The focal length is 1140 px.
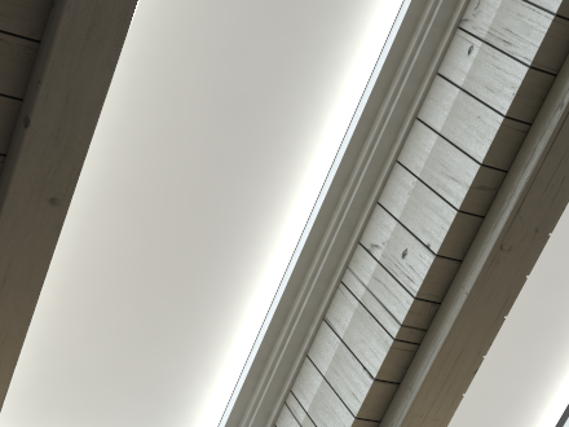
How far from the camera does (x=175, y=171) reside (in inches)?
61.0

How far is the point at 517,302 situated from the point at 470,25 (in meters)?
0.56

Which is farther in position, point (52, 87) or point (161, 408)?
point (161, 408)

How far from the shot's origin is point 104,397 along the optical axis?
5.44ft

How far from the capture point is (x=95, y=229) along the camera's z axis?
5.04ft

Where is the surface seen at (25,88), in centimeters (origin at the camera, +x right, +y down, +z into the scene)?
(-26, -13, 115)

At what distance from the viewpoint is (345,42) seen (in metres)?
1.57

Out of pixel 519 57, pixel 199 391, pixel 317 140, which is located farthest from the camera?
pixel 199 391

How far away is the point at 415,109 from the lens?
155 centimetres

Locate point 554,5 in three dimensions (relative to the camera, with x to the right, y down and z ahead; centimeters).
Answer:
(30, -23, 137)

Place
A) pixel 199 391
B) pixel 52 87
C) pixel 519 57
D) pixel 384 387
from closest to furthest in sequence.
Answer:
pixel 52 87
pixel 519 57
pixel 384 387
pixel 199 391

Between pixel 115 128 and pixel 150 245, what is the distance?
0.60 feet

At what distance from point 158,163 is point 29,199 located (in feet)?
1.28

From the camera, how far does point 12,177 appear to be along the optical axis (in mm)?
1144

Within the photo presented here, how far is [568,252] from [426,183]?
48cm

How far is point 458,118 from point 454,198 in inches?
4.1

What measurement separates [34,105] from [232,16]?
43 cm

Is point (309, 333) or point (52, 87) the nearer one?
point (52, 87)

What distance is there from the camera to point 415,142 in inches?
60.6

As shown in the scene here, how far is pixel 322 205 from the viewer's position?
5.23ft

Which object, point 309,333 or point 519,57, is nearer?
point 519,57

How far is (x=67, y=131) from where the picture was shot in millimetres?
1147

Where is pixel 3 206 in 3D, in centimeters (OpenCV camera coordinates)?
(-29, -1, 115)
